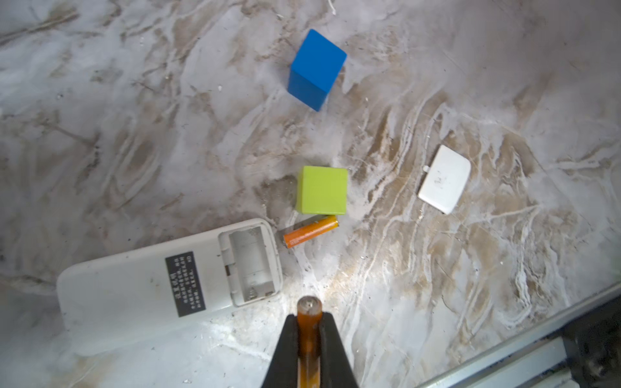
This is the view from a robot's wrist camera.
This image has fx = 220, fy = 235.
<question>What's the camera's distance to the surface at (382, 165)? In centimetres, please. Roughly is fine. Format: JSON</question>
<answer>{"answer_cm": 18}</answer>
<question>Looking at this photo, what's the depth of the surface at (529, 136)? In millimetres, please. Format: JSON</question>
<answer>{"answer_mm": 206}</answer>
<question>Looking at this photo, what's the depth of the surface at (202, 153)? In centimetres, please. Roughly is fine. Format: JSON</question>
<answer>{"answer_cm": 16}</answer>
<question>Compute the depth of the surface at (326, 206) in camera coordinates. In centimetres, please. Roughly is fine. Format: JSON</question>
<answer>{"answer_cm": 14}</answer>
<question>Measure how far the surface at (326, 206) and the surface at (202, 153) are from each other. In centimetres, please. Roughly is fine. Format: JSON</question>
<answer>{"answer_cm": 10}</answer>
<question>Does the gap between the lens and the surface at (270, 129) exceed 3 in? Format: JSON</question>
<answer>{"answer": true}</answer>
